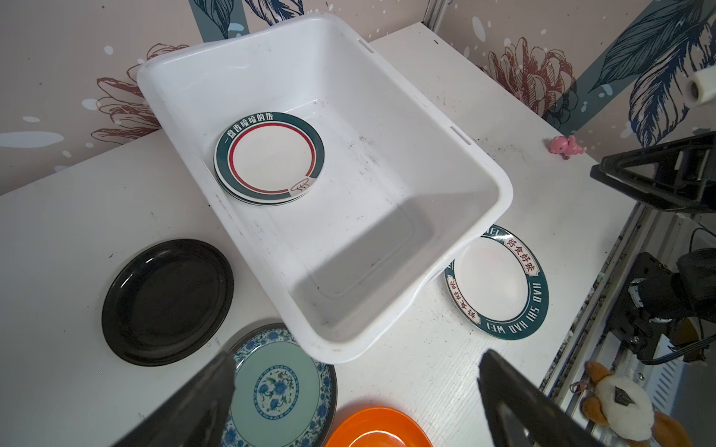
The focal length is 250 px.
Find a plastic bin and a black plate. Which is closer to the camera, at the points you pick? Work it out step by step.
Plastic bin: pixel (344, 252), depth ≈ 40.5 cm
Black plate: pixel (167, 301), depth ≈ 33.4 cm
Compare the depths: 33.4 < 40.5
Closer: black plate
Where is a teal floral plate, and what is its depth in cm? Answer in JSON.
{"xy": [282, 408], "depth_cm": 30.8}
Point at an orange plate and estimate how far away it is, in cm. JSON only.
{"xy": [376, 427], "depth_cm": 30.9}
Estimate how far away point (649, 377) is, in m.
0.393
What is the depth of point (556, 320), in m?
0.415
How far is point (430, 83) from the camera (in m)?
0.628
